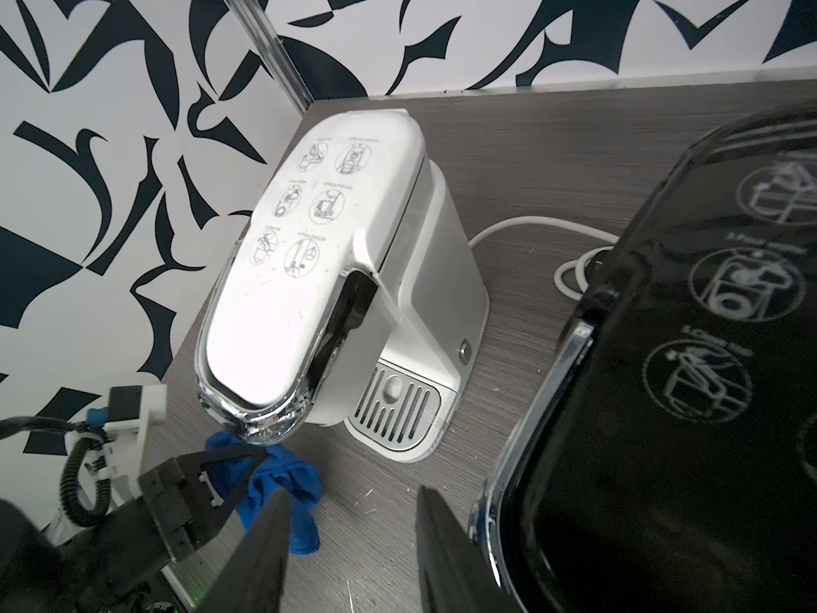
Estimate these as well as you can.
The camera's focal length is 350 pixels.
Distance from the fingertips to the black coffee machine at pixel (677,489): 0.084 m.
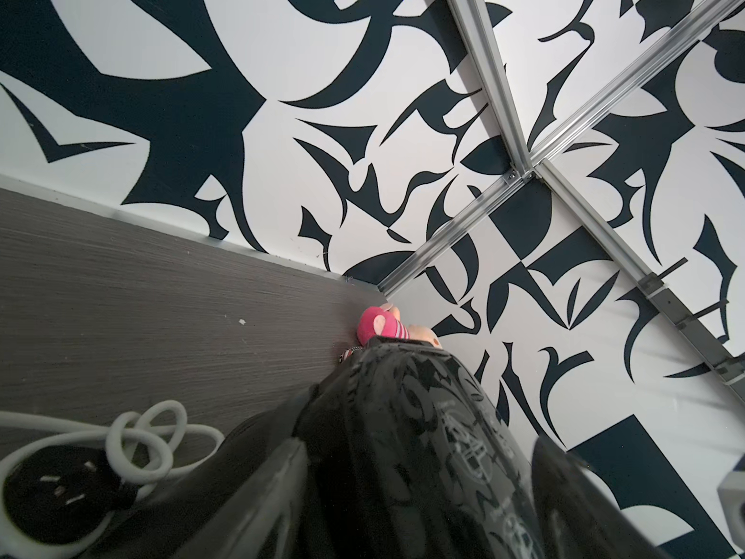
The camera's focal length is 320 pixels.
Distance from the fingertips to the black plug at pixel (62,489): 0.217 m.
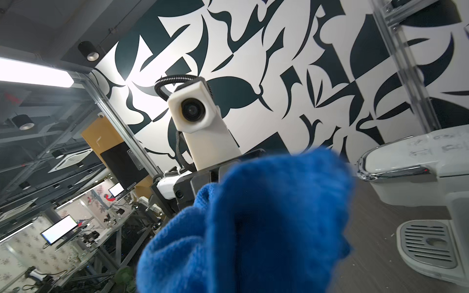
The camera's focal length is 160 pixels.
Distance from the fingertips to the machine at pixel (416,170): 0.337 m.
